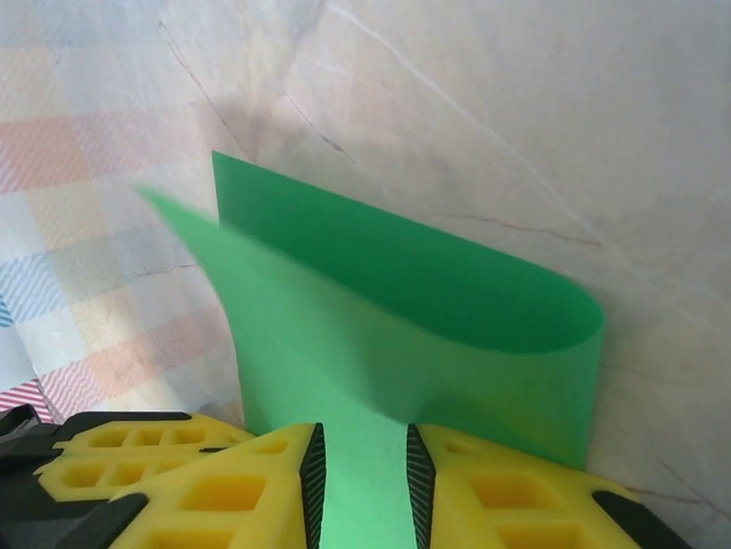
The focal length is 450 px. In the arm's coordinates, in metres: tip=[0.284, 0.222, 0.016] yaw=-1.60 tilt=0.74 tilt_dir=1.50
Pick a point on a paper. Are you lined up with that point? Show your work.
Paper: at (457, 343)
Spot straight below the gripper: (387, 429)
Error right in the picture ≈ 0.015 m
Error up in the picture ≈ 0.029 m
Picture right, in the arm's axes = (cos(yaw), sin(yaw)) = (cos(-1.60), sin(-1.60)) = (-0.029, -1.000)
Picture up, in the arm's axes = (-sin(yaw), cos(yaw)) = (1.000, -0.029)
Move = error right × picture right + error up × picture up = 0.015 × (-0.029, -1.000) + 0.029 × (1.000, -0.029) = (0.029, -0.016) m
New position = tip + move = (0.284, 0.222) + (0.029, -0.016) = (0.313, 0.206) m
Length of the move = √(0.029² + (-0.016)²) = 0.033 m
Lined up (within 0.02 m)? 0.033 ≥ 0.02, so no
